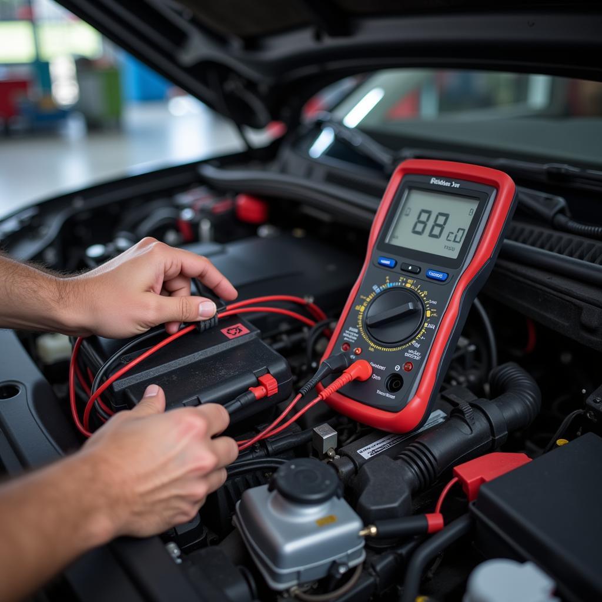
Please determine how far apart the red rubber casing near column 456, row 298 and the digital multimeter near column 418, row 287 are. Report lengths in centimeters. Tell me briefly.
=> Approximately 3.5 centimetres.
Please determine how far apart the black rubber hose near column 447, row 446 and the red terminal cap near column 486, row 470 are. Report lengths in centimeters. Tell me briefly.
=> Approximately 3.3 centimetres.
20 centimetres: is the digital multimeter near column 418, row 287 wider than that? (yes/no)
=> no
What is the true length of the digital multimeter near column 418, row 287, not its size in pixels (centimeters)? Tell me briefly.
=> close to 19.9 centimetres
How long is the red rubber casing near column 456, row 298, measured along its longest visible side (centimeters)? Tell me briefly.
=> Best guess, 19.6 centimetres.
